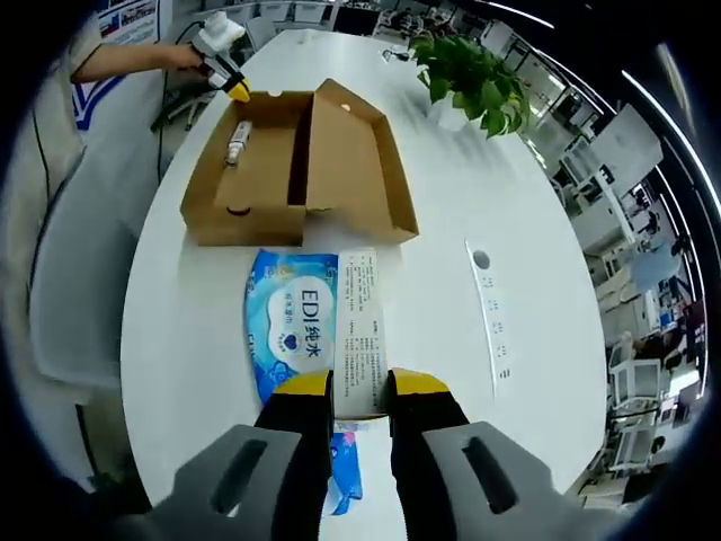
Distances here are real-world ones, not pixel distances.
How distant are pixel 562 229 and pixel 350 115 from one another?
721mm

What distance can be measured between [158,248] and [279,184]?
0.226 metres

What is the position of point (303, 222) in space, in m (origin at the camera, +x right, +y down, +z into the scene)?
(-0.068, -0.051, 0.269)

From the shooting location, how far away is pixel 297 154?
1.271ft

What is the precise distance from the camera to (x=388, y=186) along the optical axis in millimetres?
381

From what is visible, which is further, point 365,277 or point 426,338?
point 426,338

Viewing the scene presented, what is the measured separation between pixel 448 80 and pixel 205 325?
2.217ft

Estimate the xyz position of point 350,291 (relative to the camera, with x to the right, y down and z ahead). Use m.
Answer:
(-0.007, 0.015, 0.141)

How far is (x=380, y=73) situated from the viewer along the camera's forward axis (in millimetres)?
678

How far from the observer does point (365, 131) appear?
422 millimetres

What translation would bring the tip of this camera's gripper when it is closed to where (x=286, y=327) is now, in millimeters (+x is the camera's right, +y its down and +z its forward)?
(-90, 9, 108)

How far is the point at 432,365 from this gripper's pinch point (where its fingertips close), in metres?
0.209

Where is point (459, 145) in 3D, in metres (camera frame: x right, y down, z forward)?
(0.267, -0.332, 0.555)

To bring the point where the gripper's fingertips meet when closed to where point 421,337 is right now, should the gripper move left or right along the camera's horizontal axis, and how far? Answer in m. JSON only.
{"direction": "right", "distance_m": 0.072}

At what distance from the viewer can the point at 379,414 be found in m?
0.095

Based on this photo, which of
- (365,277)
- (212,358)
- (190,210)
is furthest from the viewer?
(212,358)

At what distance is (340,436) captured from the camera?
0.202m

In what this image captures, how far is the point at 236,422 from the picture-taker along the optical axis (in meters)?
0.211

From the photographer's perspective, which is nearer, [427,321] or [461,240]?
[427,321]

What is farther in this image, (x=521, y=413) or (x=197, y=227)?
(x=521, y=413)

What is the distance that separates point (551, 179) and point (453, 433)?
3.576 meters

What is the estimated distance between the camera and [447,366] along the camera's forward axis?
11.95 inches

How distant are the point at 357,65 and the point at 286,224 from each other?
2.747 feet

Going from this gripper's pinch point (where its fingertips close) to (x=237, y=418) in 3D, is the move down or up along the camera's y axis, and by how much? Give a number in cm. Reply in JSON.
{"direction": "down", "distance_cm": 12.7}

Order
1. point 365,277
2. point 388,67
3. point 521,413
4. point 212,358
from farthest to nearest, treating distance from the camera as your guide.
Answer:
1. point 388,67
2. point 521,413
3. point 212,358
4. point 365,277

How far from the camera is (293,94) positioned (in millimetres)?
347

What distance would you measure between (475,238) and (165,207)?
56.6 cm
